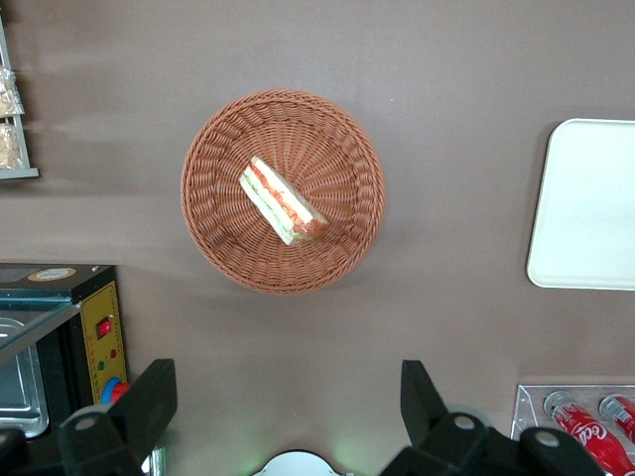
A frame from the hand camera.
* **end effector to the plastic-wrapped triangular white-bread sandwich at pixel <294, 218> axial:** 34 centimeters.
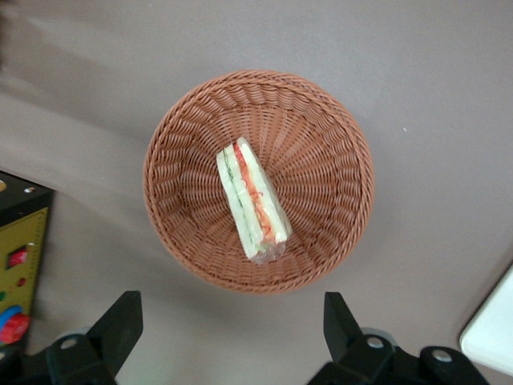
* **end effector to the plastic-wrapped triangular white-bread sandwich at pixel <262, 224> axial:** 18 centimeters.
